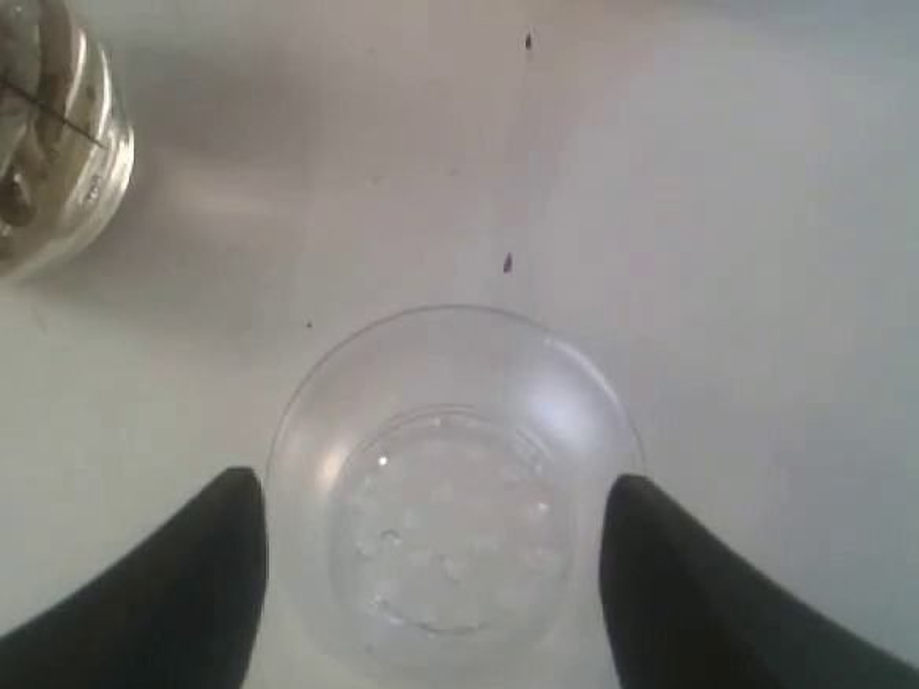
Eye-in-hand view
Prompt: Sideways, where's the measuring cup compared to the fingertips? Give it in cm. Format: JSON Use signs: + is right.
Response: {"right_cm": -8.1}

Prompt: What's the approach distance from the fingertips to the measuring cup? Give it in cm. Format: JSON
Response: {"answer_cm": 6.2}

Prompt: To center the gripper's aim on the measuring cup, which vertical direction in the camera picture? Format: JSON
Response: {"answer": "up"}

